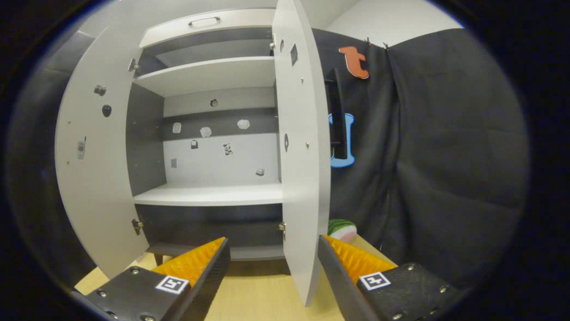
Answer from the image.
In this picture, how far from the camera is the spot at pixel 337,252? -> Around 114 millimetres.
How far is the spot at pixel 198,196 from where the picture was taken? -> Around 459 millimetres.
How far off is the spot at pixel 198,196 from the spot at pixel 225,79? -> Around 450 millimetres.
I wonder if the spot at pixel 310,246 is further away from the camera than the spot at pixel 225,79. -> No.
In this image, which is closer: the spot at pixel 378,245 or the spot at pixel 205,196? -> The spot at pixel 205,196.
